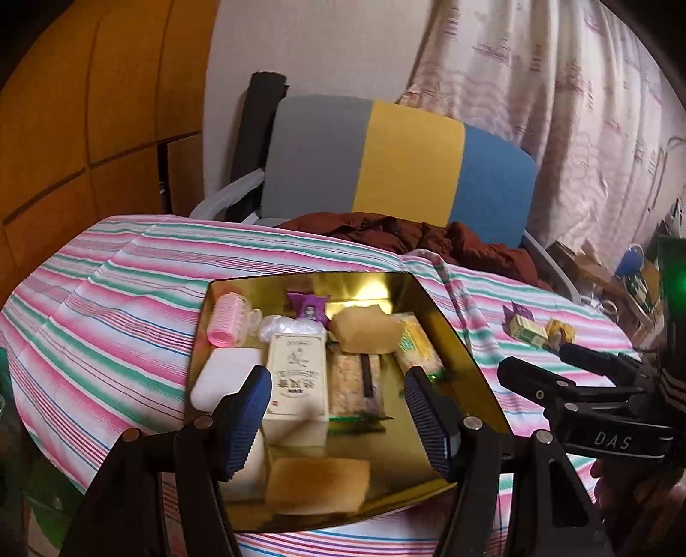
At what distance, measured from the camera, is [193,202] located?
3.973 ft

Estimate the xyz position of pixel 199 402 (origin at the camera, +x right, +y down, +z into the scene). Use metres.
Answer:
(-0.111, 0.082, 0.181)

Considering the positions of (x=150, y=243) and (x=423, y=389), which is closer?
(x=423, y=389)

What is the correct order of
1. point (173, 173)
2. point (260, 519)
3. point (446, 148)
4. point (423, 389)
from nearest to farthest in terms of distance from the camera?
1. point (423, 389)
2. point (260, 519)
3. point (446, 148)
4. point (173, 173)

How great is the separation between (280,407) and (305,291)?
0.613ft

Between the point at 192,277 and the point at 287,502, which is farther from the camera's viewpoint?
the point at 192,277

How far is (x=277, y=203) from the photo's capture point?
1.006 m

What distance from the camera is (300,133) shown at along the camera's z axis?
0.873 m

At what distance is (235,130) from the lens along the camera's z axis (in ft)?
3.592

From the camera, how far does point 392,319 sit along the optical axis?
0.298 metres

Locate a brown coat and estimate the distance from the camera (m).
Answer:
(420, 236), 0.887 m

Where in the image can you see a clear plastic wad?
[287,326]

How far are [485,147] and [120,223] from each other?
1.274 metres

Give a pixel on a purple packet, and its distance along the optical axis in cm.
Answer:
(309,305), 31.4 cm

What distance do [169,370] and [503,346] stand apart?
46.8 cm

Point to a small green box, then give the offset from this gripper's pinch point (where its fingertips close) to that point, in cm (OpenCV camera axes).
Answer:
(528, 330), offset (32.0, 1.5, 22.3)

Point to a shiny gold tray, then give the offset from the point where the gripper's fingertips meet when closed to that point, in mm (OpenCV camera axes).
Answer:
(454,342), offset (133, 14, 146)

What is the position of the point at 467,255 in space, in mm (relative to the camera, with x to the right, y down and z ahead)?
(386, -133, 706)

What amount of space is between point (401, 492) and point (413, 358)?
0.487 ft

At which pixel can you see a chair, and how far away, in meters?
[398, 163], 0.870 meters

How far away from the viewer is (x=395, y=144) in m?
0.843

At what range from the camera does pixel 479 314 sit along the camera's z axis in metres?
0.375

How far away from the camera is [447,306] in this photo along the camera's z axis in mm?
404
